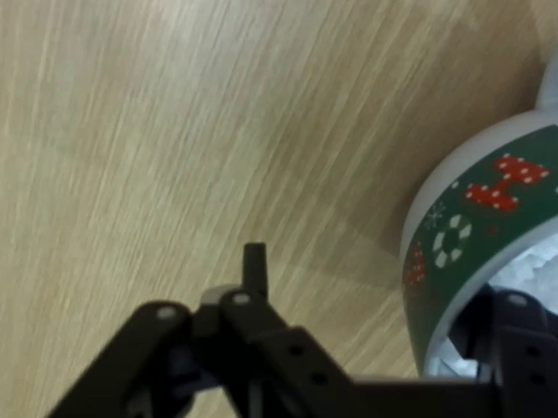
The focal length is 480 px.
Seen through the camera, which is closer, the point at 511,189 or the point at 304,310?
the point at 511,189

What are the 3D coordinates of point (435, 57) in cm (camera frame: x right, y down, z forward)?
(5.9, -5.7, 18.4)

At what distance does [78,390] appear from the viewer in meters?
0.088

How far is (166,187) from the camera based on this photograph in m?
0.216

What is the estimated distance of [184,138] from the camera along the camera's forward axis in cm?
20.5

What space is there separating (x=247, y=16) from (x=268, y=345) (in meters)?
0.130

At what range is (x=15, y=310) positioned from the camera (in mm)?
259

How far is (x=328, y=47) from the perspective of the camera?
184 millimetres

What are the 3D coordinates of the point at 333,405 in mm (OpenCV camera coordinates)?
(9, 32, 78)

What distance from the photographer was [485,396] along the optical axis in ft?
0.305

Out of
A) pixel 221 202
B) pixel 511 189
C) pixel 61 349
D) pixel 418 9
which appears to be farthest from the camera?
pixel 61 349

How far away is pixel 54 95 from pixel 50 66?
1.2 cm

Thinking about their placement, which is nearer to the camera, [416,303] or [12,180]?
[416,303]

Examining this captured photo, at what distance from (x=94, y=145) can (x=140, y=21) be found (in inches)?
2.27

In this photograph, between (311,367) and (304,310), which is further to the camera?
(304,310)

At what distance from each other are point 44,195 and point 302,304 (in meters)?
0.137

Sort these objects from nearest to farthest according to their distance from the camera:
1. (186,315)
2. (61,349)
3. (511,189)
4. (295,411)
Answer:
(295,411), (186,315), (511,189), (61,349)

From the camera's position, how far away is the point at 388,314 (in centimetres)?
24.5

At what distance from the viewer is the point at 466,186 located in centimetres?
15.6

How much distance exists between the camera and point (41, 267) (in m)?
0.243

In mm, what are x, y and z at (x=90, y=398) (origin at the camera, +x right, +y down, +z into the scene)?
(-35, 35, 86)

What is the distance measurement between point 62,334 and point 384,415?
0.757ft

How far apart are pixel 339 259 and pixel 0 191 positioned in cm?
16.5
